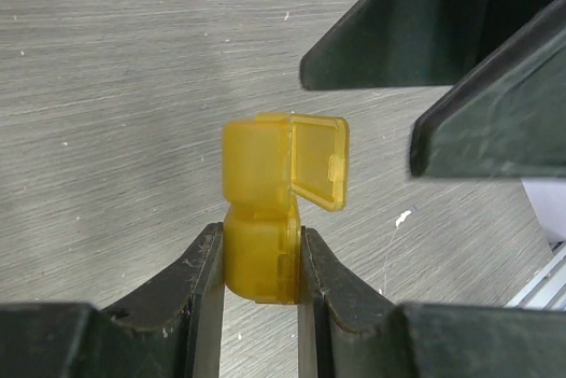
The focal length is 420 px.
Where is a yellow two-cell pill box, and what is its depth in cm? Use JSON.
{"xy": [262, 197], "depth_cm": 12.2}
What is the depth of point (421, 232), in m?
0.46
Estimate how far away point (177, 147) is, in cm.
33.5
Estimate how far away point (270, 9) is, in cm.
43.2
